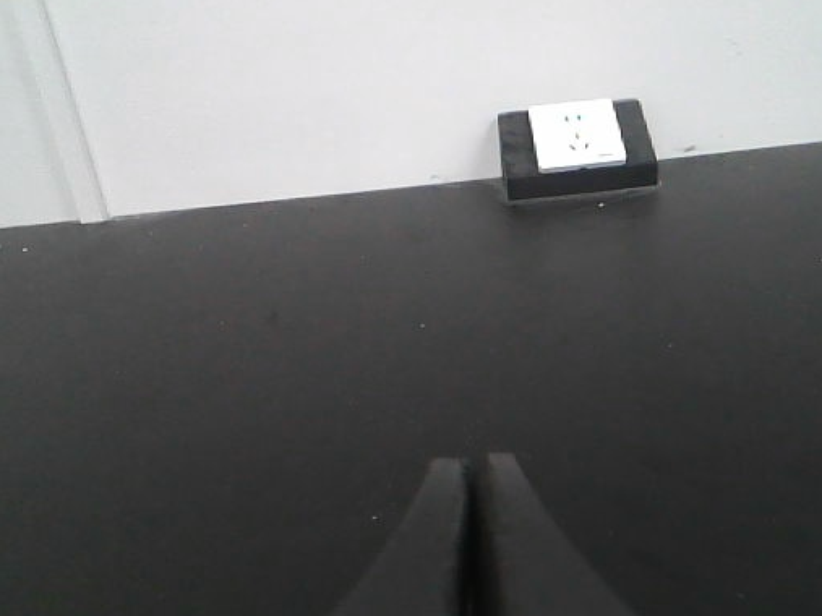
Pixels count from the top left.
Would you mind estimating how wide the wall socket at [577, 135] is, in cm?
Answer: 8.6 centimeters
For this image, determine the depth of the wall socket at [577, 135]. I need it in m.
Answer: 0.799 meters
